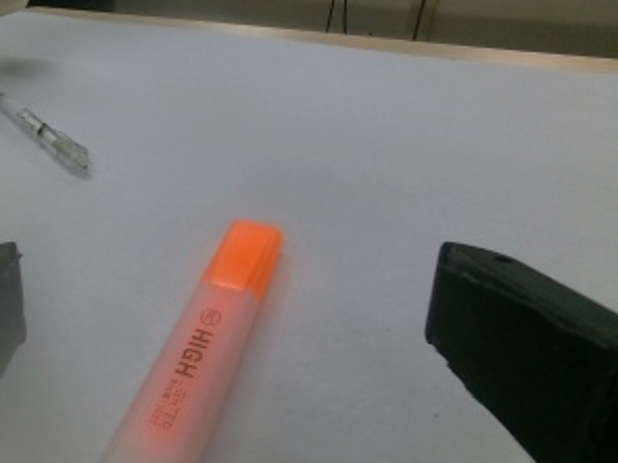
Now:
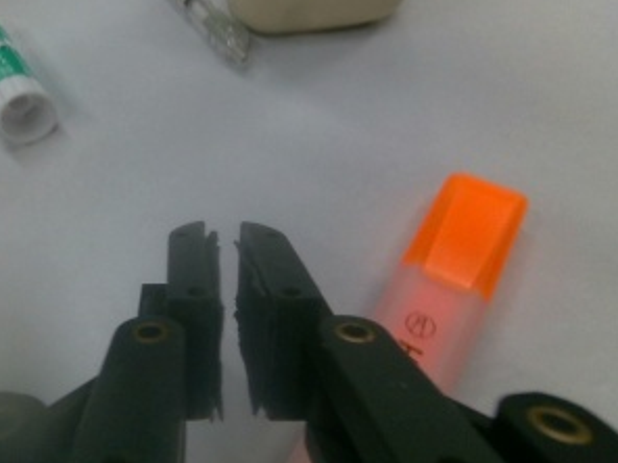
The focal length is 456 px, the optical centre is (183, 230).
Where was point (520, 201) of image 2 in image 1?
[278, 231]
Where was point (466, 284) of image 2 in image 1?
[240, 287]
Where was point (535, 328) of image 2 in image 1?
[297, 314]
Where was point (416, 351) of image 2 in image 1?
[207, 333]
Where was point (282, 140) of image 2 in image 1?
[116, 219]
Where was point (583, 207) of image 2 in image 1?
[322, 235]
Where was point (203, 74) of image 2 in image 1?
[54, 181]
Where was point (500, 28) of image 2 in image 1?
[265, 135]
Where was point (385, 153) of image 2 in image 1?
[192, 219]
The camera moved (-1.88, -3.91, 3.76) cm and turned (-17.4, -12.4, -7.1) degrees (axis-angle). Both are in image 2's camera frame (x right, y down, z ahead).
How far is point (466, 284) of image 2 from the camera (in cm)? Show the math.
Match in image 1: (240, 287)
Lens distortion: small
With the camera's turn undone = (240, 287) rotated by (17.4, 12.4, 7.1) degrees = (347, 160)
Shift in y = 160 - 284 = -124 px
Pixels from centre = 160 - 230 = -70 px
Depth = (focal length · move down - pixels from centre · move ahead) / shift = (456 · (-3.91) - (-70) · 3.76) / (-124) = (-1782.96 - (-263.2)) / (-124) = -1519.76 / (-124) = 12.3 cm
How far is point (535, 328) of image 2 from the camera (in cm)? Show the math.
Match in image 1: (297, 314)
Lens distortion: small
With the camera's turn undone = (297, 314) rotated by (17.4, 12.4, 7.1) degrees = (404, 196)
Shift in y = 196 - 328 = -132 px
Pixels from centre = 196 - 230 = -34 px
Depth = (focal length · move down - pixels from centre · move ahead) / shift = (456 · (-3.91) - (-34) · 3.76) / (-132) = (-1782.96 - (-127.84)) / (-132) = -1655.12 / (-132) = 12.5 cm
